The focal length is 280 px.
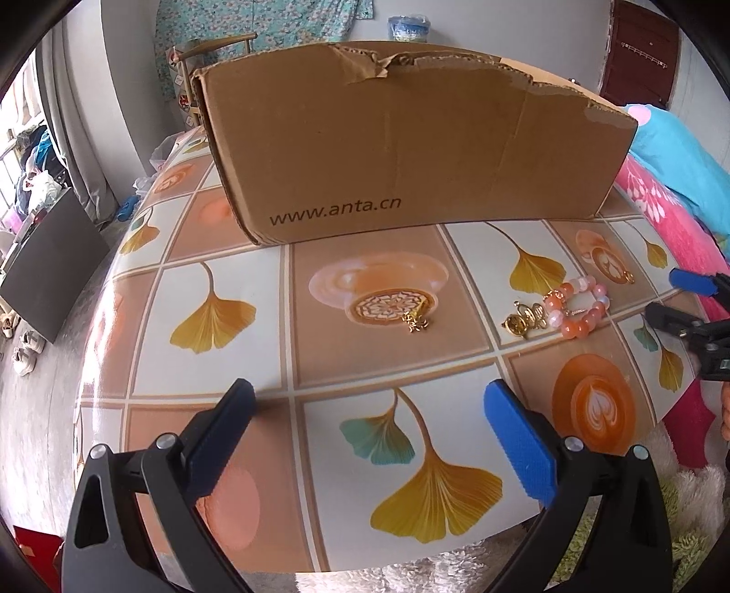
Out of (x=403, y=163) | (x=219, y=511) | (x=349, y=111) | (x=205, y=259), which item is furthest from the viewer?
(x=205, y=259)

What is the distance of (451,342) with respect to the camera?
12.8 cm

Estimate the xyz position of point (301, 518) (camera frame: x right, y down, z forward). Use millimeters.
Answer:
(-24, 81, 83)

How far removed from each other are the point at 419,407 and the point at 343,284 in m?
0.074

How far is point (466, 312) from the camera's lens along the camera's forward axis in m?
0.137

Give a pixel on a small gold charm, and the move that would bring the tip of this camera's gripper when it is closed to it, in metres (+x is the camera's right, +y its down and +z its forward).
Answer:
(418, 324), offset (0.026, -0.027, 0.002)

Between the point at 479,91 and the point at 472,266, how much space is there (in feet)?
0.327

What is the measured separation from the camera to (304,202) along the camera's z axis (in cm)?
14.4

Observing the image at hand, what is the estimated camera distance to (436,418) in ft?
0.351

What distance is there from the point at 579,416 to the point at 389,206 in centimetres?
15.6

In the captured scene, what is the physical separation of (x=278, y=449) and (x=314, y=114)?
14.4cm

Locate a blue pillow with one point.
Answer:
(675, 155)

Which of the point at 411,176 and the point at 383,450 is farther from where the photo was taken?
the point at 411,176

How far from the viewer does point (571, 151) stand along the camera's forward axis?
129 millimetres

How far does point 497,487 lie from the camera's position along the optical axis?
0.088 metres

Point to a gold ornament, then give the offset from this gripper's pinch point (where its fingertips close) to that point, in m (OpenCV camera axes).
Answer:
[525, 319], offset (0.086, -0.028, 0.003)

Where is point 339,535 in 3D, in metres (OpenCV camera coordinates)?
(-0.010, 0.086, 0.080)

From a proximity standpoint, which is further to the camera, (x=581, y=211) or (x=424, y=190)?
(x=581, y=211)

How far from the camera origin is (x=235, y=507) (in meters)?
0.084

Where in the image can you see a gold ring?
(628, 276)

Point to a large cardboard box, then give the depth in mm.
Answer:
(411, 151), 127 mm

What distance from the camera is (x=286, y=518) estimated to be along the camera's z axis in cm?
8.3
